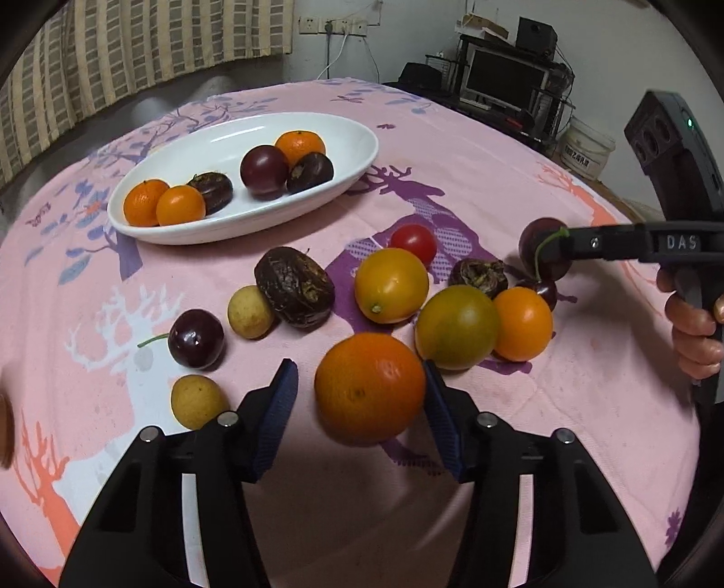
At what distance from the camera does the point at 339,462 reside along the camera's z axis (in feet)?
0.332

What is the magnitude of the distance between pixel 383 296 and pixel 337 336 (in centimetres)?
3.4

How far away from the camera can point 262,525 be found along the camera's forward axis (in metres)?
0.079

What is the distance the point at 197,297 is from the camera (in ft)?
0.474

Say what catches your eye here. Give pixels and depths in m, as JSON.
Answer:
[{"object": "big orange", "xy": [369, 388], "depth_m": 0.091}, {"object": "cherry", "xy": [195, 339], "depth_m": 0.110}, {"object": "red tomato", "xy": [413, 242], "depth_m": 0.154}, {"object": "white oval plate", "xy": [358, 149], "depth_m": 0.239}, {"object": "yellow-orange citrus", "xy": [391, 286], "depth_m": 0.125}, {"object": "wrinkled dark fruit", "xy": [294, 286], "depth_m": 0.119}]

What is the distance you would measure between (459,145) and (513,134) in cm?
75.3

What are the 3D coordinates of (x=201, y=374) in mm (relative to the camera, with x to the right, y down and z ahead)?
(-78, 38, 119)

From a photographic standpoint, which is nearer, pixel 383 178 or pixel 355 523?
pixel 355 523

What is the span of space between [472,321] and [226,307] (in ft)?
0.410

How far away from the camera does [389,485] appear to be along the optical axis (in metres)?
0.095

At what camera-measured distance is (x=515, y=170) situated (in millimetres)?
293

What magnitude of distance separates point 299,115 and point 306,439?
0.341m

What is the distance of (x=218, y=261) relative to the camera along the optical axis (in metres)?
0.161

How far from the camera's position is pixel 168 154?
235 mm

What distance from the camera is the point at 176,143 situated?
24.2cm

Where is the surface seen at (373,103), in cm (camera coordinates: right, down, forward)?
(2.9, -36.6, 43.1)

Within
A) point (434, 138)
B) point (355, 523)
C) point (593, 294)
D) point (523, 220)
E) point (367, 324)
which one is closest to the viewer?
point (355, 523)

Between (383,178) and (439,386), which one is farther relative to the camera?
(383,178)
